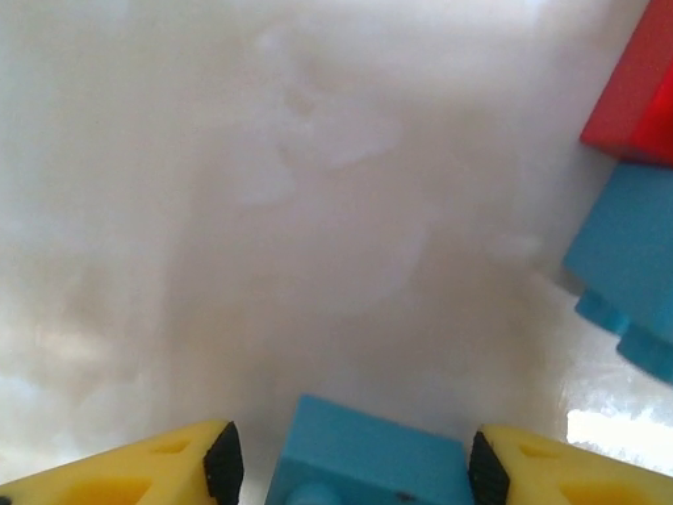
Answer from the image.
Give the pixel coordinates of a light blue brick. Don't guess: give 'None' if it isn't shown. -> [366, 485]
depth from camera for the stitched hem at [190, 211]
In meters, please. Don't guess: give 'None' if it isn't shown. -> None
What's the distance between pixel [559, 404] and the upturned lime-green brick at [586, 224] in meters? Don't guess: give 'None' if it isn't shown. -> None
